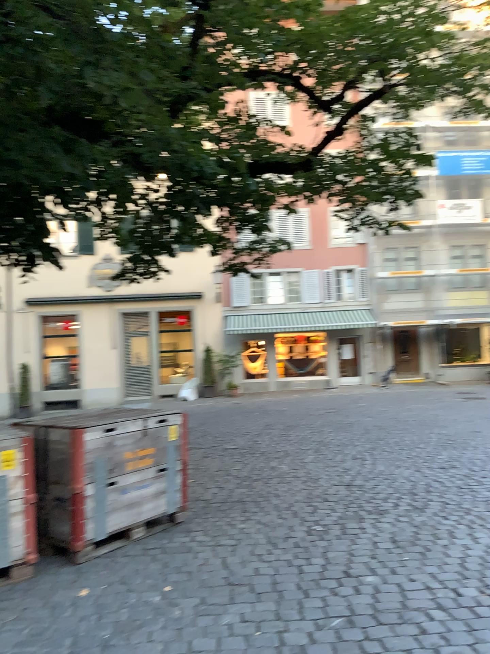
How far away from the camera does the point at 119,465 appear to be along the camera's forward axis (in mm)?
4152

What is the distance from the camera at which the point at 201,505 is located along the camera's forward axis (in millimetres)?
4941

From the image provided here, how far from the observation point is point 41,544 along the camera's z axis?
4031 mm

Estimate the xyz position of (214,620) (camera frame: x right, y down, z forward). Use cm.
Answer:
(-16, 161, 292)

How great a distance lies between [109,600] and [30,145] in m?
3.13

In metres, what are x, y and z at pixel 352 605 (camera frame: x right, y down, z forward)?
(0.61, 1.60, 3.05)

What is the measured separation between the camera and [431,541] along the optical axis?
3963 mm

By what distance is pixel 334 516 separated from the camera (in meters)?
4.57

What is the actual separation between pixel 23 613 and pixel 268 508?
228 cm

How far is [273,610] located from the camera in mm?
3014

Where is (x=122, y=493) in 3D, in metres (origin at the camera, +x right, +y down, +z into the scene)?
(-0.93, 1.32, 4.17)

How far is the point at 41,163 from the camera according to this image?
4285 millimetres

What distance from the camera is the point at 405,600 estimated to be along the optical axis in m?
3.10

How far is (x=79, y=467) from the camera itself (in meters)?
3.93
